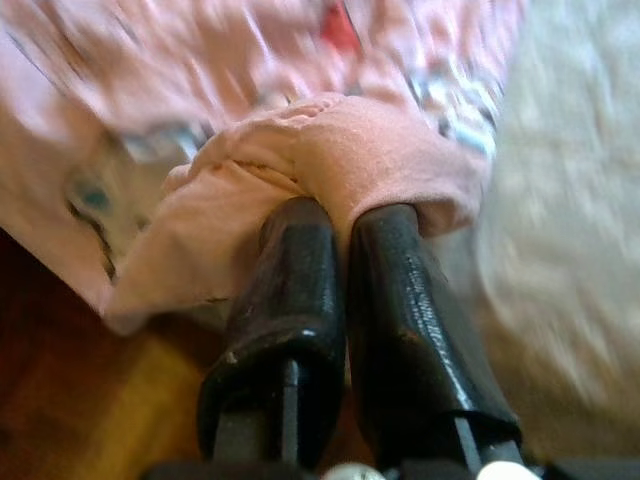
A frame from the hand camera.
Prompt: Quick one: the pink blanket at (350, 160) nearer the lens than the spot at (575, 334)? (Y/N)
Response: Y

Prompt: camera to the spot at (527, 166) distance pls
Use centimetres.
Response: The camera is 46.5 centimetres from the spot at (527, 166).

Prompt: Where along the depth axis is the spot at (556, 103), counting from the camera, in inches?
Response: It's 20.7 inches away.

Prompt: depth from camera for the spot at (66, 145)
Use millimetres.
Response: The depth is 373 millimetres.

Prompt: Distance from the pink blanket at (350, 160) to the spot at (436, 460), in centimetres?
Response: It comes to 5.8 centimetres.

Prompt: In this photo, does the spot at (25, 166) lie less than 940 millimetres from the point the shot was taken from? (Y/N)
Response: Y

